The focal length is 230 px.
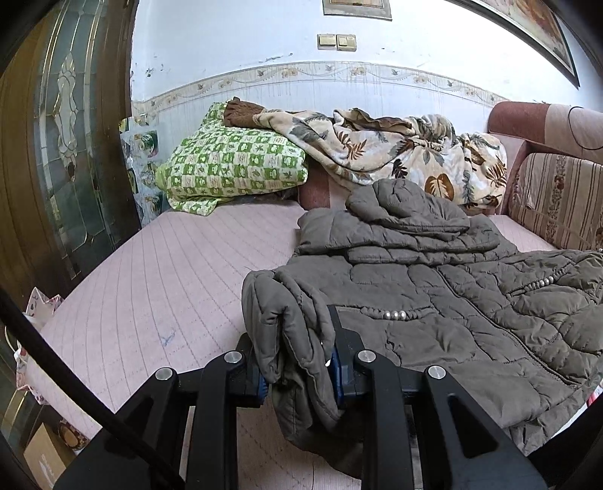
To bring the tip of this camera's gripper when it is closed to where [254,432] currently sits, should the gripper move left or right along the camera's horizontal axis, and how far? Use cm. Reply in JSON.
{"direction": "left", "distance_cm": 4.2}

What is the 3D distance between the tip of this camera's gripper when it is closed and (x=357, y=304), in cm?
17.1

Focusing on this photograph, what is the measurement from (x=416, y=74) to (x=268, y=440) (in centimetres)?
127.5

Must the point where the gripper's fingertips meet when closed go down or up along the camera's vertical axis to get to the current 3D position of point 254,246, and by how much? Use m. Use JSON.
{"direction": "up", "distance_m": 0.047}

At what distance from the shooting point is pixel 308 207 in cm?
76.6

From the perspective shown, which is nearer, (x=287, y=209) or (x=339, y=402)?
(x=339, y=402)

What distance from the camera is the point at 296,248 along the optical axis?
422 millimetres

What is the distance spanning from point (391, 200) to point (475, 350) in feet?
1.165

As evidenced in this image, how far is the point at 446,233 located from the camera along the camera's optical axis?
37.5cm

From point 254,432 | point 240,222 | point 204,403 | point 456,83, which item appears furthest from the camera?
point 456,83

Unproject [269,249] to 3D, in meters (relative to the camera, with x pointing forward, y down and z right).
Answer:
(0.492, -0.006, -0.066)

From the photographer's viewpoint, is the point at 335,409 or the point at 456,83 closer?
the point at 335,409

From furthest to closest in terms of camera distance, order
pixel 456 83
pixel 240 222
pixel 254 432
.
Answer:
pixel 456 83 → pixel 240 222 → pixel 254 432

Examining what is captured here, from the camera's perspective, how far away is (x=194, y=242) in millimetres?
537

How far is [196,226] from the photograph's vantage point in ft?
2.029

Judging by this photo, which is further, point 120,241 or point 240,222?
point 120,241

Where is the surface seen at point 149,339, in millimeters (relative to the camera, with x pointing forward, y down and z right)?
(258, 123, -210)

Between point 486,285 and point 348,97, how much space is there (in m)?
0.911

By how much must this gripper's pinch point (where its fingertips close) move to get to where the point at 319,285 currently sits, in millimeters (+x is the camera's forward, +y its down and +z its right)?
(187, 12, 26)

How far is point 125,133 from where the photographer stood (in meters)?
0.700

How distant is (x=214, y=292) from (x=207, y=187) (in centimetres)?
44.6

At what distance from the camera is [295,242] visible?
520 millimetres

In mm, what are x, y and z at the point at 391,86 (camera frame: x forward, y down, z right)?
(782, -739, 405)

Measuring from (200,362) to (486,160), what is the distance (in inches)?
42.59

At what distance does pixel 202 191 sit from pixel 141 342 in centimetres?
55.5

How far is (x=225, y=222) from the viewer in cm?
63.5

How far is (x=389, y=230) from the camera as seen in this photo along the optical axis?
401mm
